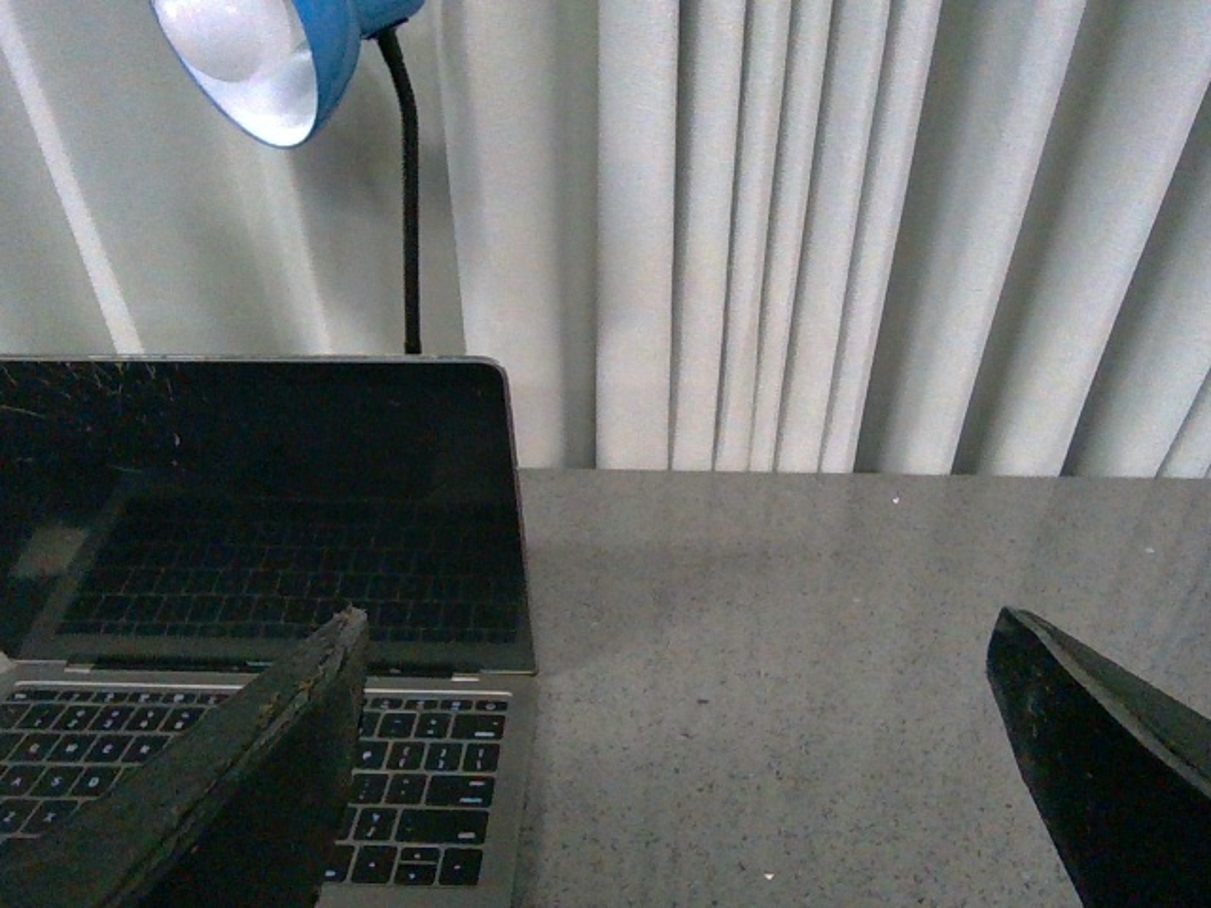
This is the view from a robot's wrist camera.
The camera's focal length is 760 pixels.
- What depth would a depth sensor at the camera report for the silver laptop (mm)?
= 300
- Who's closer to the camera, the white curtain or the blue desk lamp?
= blue desk lamp
